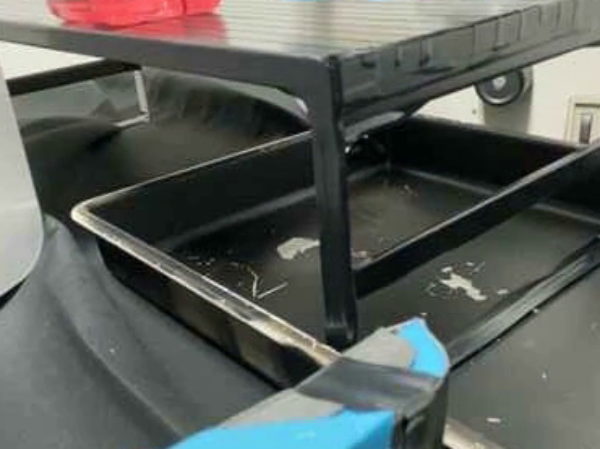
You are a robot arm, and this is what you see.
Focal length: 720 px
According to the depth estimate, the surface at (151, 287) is 0.376m from the camera.
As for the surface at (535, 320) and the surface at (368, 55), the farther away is the surface at (535, 320).
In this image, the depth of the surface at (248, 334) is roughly 0.307m.
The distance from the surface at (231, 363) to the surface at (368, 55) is 0.164m.
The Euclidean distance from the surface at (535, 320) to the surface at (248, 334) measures 0.138m.
